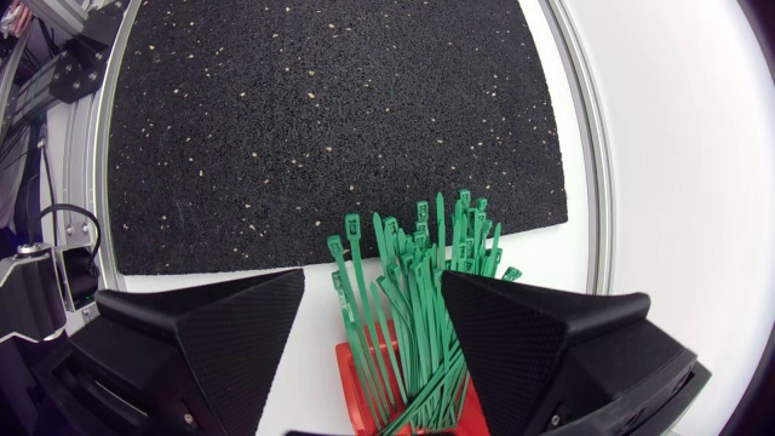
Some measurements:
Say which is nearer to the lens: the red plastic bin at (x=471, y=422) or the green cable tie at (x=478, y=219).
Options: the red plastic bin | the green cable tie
the green cable tie
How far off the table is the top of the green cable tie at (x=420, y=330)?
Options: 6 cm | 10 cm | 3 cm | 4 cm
10 cm
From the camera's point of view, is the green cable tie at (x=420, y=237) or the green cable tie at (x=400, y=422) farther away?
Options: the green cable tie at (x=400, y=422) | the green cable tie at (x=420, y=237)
the green cable tie at (x=400, y=422)
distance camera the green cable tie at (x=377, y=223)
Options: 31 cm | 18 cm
18 cm
